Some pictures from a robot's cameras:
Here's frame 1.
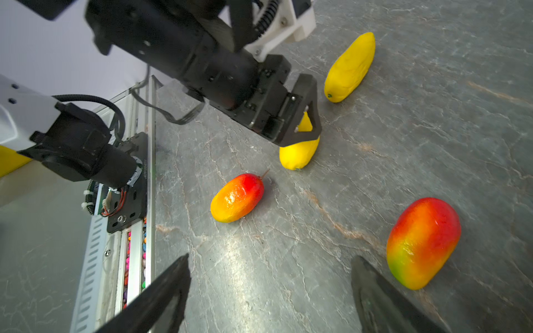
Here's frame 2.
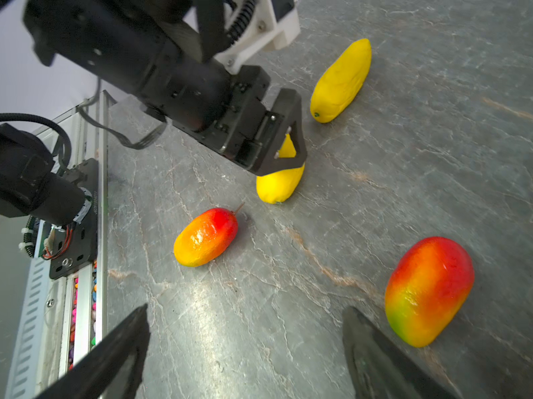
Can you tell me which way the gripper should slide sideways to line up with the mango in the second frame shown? right
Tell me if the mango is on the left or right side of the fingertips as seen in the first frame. right
